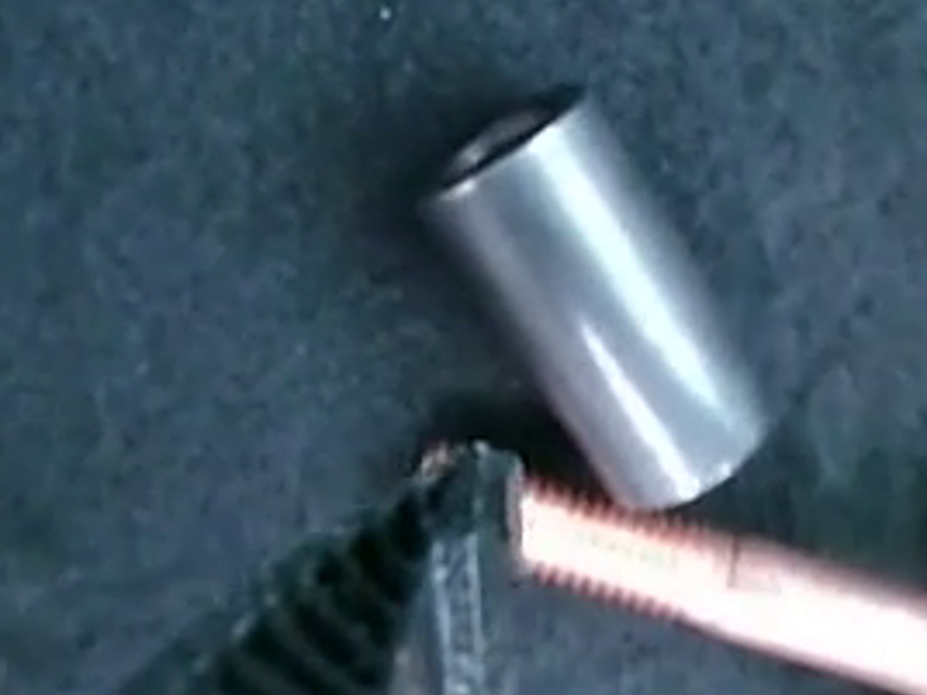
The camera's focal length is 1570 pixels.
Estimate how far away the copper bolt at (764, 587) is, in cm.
16.1
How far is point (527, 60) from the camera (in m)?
0.158
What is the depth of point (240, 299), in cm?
15.3
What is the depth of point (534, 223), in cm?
14.5
